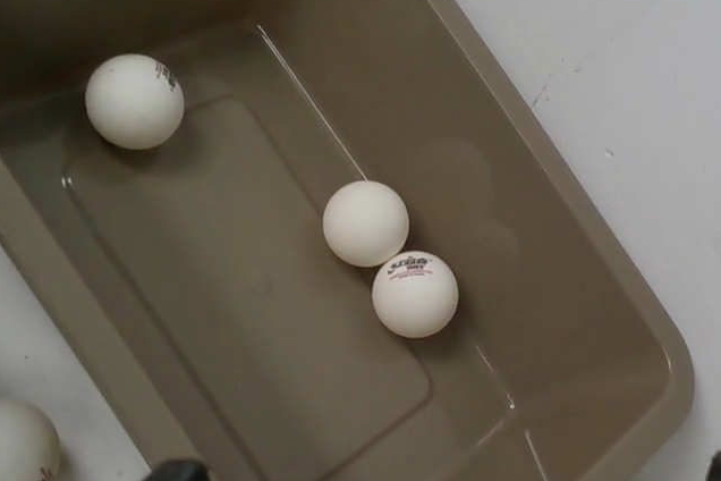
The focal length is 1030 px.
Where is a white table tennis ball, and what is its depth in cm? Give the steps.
Pixel: (130, 96)
Edges: (85, 102), (183, 102)
Size in pixels = 183 − 85 = 98 px
Physical size ≈ 4.0 cm
Depth = focal length × physical size / size in pixels = 1030 × 4.0 / 98 = 42.0 cm
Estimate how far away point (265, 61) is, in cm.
51.4
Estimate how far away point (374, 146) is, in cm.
50.7
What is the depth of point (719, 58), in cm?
39.7
